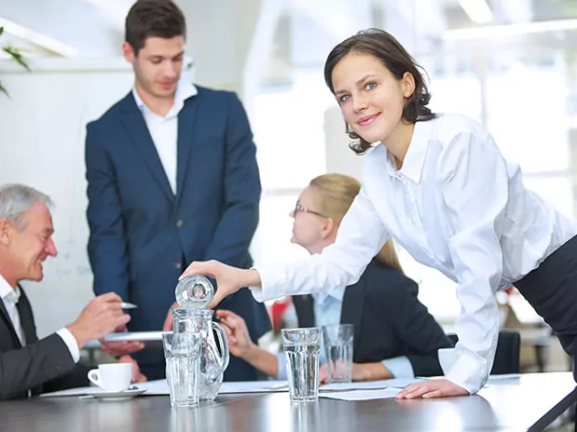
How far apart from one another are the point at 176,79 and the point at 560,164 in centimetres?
558

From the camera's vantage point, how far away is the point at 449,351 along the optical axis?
1994 millimetres

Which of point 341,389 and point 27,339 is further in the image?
point 27,339

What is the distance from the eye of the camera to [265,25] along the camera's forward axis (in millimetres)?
6979

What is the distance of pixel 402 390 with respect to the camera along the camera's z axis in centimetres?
172

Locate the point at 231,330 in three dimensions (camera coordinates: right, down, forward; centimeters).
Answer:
(-14, 28, 226)

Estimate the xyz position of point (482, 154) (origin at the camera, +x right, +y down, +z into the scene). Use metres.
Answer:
(0.36, -0.12, 1.74)

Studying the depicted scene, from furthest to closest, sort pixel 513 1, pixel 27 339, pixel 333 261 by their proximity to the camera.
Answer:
pixel 513 1 → pixel 27 339 → pixel 333 261

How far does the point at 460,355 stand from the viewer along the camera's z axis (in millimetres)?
1703

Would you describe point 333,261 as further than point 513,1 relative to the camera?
No

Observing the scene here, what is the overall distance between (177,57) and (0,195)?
2.34 feet

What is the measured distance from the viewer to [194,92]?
3.06 m

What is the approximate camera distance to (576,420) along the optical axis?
1.81 m

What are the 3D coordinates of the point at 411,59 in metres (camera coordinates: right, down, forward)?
(0.25, -0.32, 1.91)

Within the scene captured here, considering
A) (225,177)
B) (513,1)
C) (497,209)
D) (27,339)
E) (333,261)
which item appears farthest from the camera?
(513,1)

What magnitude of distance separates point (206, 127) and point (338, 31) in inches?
167

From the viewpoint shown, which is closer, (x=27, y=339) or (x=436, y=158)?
(x=436, y=158)

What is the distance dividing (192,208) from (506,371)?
1.08 meters

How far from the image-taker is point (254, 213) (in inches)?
116

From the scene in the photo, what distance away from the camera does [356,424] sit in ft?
4.43

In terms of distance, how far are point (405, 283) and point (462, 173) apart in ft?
3.07

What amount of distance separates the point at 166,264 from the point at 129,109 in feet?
1.77

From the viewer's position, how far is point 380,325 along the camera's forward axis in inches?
102
